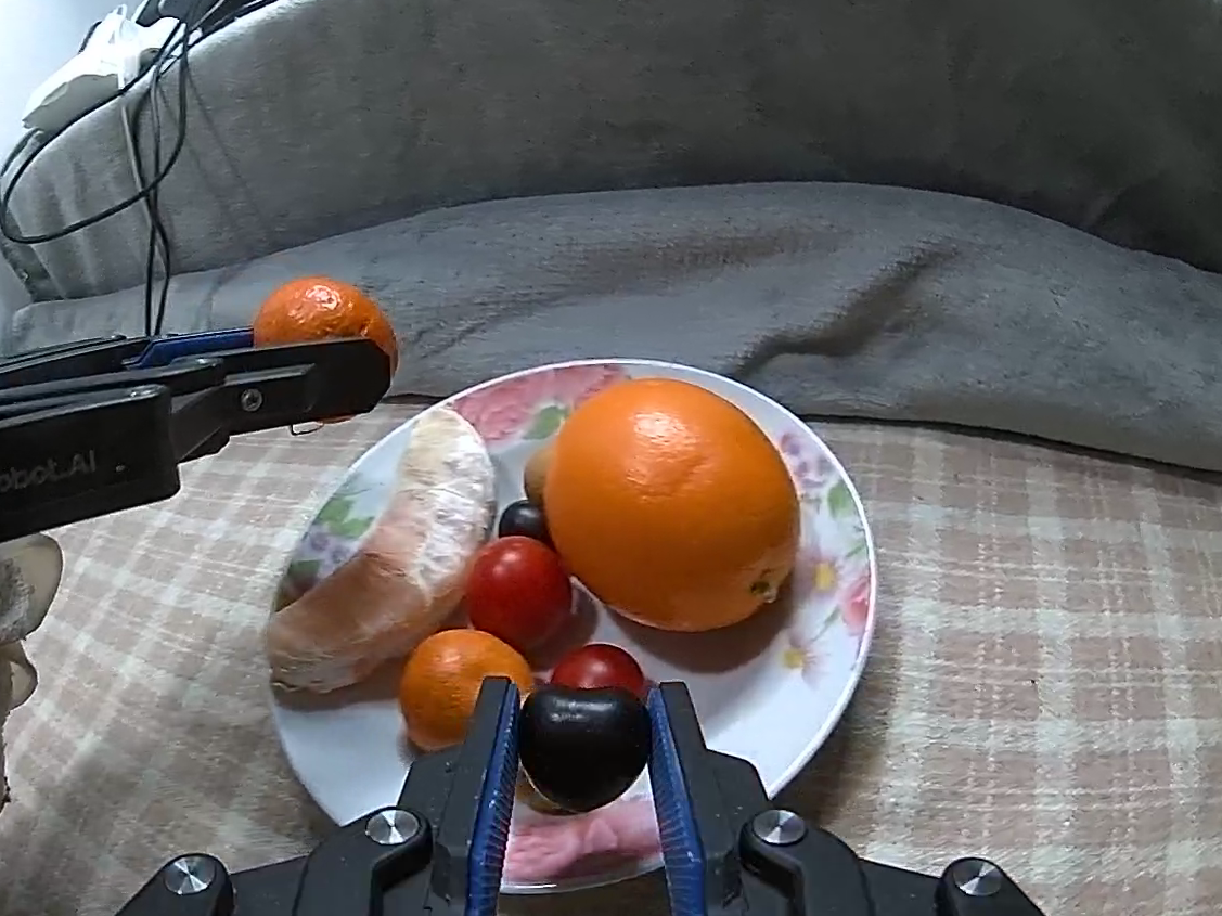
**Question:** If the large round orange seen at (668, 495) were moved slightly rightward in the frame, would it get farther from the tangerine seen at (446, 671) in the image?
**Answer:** yes

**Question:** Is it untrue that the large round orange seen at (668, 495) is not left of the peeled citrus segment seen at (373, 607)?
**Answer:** no

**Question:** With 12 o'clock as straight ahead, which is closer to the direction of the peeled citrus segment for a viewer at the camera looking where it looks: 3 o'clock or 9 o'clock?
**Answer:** 9 o'clock

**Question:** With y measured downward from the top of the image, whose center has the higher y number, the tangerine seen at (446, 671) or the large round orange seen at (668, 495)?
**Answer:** the tangerine

